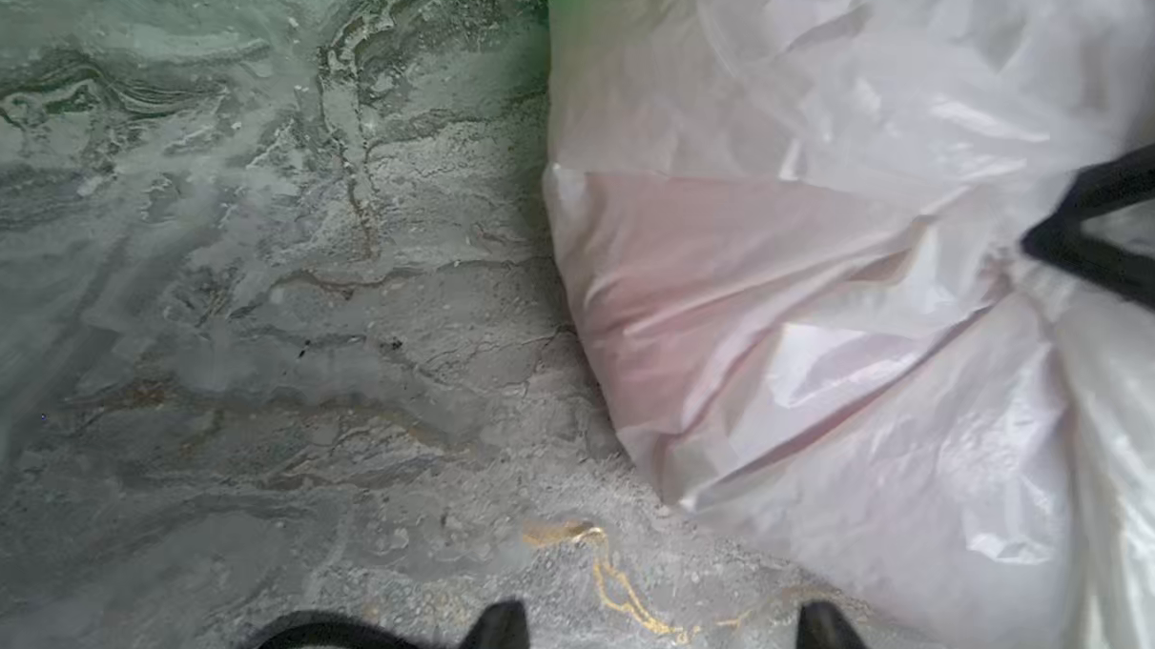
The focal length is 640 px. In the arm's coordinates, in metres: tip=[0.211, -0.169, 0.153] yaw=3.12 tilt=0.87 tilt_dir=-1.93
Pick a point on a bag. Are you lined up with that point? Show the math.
Bag: at (808, 216)
Going straight down, the gripper lands at: (507, 574)
Gap right in the image ≈ 0.050 m
Gap up in the image ≈ 0.084 m
Image right, in the arm's axes = (cos(yaw), sin(yaw)) = (cos(3.12), sin(3.12)) = (-1.000, 0.022)
Image up, in the arm's axes = (-sin(yaw), cos(yaw)) = (-0.022, -1.000)
Move = gap right · image right + gap up · image up = 0.050 · (-1.000, 0.022) + 0.084 · (-0.022, -1.000) = (-0.052, -0.083) m
Target = tip + move = (0.211, -0.169) + (-0.052, -0.083) = (0.159, -0.252) m
Distance to move = √((-0.052)² + (-0.083)²) = 0.098 m
Lined up (within 0.02 m)? 0.098 ≥ 0.02, so no
